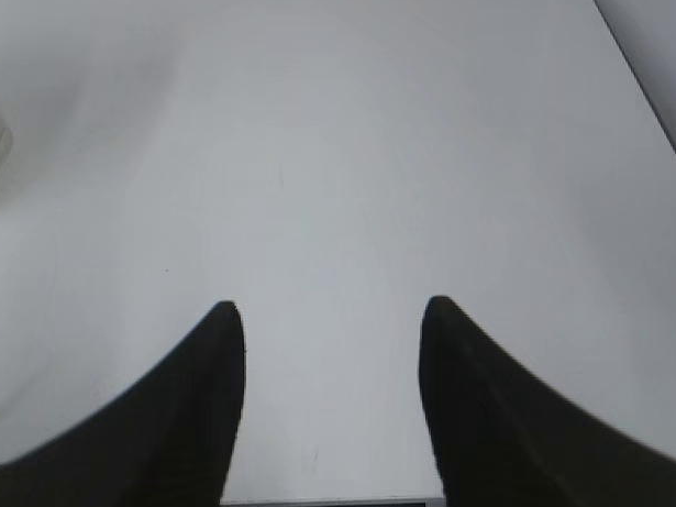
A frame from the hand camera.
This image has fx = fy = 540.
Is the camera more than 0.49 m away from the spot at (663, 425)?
no
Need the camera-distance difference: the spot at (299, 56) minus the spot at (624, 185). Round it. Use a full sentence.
The depth gap between the spot at (624, 185) and the farther spot at (299, 56) is 0.09 m.
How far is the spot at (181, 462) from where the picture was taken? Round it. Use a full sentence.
In camera coordinates, the spot at (181, 462) has a depth of 0.08 m.
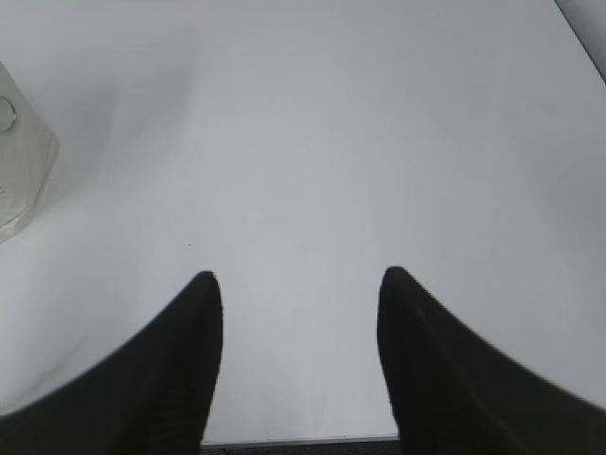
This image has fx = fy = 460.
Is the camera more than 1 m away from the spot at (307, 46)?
no
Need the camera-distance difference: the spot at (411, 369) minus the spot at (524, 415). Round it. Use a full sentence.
The depth gap between the spot at (524, 415) and the farther spot at (411, 369) is 0.03 m.
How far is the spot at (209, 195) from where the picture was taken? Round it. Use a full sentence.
In camera coordinates, the spot at (209, 195) has a depth of 0.41 m.
